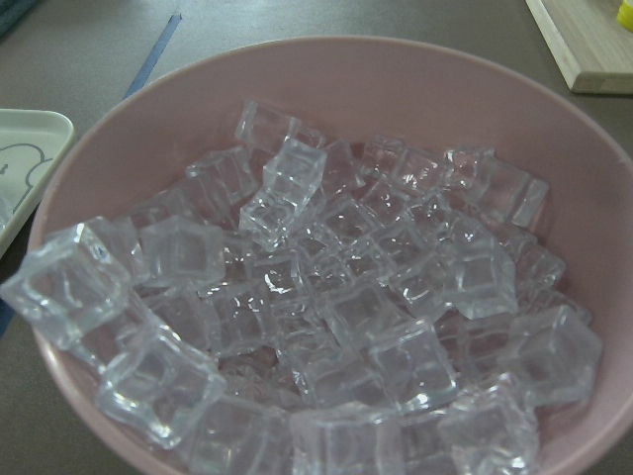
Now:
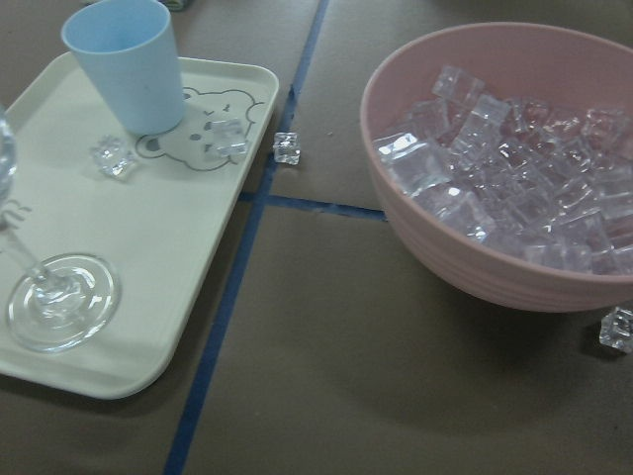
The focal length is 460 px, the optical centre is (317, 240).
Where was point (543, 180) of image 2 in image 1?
[383, 259]
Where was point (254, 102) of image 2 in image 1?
[43, 159]
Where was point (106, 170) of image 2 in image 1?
out of view
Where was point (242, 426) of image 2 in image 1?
out of view
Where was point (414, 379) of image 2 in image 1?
out of view
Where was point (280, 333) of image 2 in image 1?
out of view
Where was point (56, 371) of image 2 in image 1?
out of view
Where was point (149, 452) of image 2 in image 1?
out of view
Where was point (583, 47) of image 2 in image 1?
[427, 65]
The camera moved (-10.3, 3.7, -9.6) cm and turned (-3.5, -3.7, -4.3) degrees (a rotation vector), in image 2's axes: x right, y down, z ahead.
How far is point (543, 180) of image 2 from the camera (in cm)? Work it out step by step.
Same point in image 1: (383, 259)
Lens distortion: small
Corrected for the turn = (383, 259) rotated by (3.5, 3.7, 4.3) degrees = (413, 237)
Shift in x = 413 - 543 = -130 px
Pixels from centre = 413 - 317 = 96 px
Depth = (focal length * move right - pixels from centre * move ahead) / shift = (460 * (-10.3) - 96 * (-9.6)) / (-130) = (-4738 - (-921.6)) / (-130) = -3816.4 / (-130) = 29.4 cm
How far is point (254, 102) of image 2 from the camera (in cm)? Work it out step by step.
Same point in image 1: (43, 159)
Lens distortion: small
Corrected for the turn = (43, 159) rotated by (3.5, 3.7, 4.3) degrees = (86, 114)
Shift in x = 86 - 254 = -168 px
Pixels from centre = 86 - 317 = -231 px
Depth = (focal length * move right - pixels from centre * move ahead) / shift = (460 * (-10.3) - (-231) * (-9.6)) / (-168) = (-4738 - 2217.6) / (-168) = -6955.6 / (-168) = 41.4 cm
